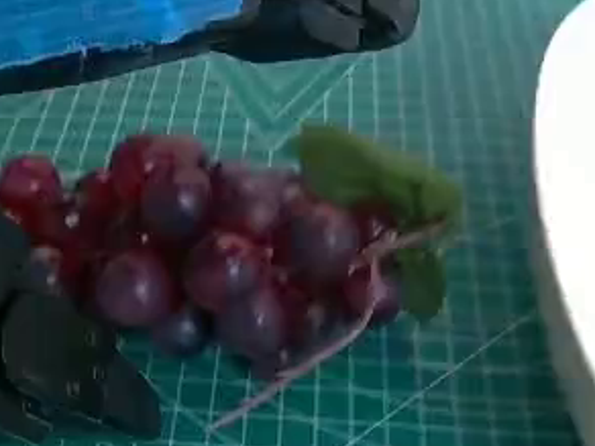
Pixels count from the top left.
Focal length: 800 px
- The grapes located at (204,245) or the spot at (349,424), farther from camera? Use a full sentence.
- Between the grapes located at (204,245) and the spot at (349,424), the one lying at greater depth is the spot at (349,424).
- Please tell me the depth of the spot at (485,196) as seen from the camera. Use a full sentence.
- Looking through the camera, the spot at (485,196) is about 10.9 in away.
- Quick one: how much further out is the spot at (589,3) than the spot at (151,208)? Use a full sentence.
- Subtracting the depth of the spot at (151,208) from that of the spot at (589,3) gives 2.5 in.
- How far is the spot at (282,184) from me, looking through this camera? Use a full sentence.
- From the viewpoint of this photo, the spot at (282,184) is 7.9 in away.
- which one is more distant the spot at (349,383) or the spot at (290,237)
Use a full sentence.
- Comparing the spot at (349,383) with the spot at (290,237), the object at greater depth is the spot at (349,383).
